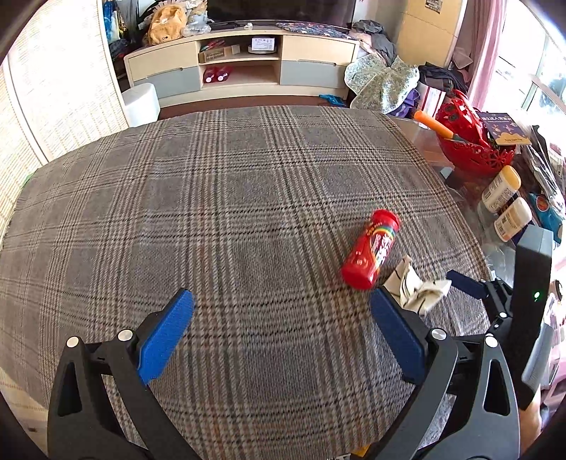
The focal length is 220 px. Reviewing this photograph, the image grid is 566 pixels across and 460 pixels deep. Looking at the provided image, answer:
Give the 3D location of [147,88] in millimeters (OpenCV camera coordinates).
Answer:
(-764, -779, 854)

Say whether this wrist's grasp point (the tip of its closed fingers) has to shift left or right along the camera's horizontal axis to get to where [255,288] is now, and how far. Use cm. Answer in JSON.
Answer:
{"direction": "left", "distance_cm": 2.6}

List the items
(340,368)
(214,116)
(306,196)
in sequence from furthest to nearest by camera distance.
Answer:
(214,116) → (306,196) → (340,368)

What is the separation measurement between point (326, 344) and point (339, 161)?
248mm

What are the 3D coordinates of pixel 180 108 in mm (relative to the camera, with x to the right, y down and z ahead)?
(-659, -764, 1133)

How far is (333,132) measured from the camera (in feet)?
1.149

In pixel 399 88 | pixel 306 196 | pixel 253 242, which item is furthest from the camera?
pixel 399 88

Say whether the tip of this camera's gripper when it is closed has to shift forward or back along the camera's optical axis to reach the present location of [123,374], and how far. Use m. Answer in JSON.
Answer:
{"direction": "back", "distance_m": 0.087}

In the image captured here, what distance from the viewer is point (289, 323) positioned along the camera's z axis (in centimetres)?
18.2

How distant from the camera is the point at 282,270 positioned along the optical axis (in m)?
0.210

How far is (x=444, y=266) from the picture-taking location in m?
0.221

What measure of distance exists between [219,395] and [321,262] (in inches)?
6.40

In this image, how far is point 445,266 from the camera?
0.725 ft

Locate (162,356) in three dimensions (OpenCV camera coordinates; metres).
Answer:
(-0.052, 0.055, 0.071)

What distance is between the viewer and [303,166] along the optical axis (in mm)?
293

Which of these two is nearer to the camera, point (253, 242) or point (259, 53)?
point (253, 242)

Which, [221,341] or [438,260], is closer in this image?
[221,341]

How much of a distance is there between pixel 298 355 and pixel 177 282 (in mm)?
134

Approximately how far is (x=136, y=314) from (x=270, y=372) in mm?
141

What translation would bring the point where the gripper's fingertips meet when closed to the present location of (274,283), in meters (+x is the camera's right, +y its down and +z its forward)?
(-0.009, 0.018, 0.072)

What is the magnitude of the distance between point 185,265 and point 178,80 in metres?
1.382

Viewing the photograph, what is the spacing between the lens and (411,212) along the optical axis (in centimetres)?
26.4

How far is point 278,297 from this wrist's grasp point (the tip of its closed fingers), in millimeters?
71

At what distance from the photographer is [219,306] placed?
0.609 feet

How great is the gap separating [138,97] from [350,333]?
1284 millimetres

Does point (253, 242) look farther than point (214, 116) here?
No

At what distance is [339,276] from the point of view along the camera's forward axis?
0.691ft
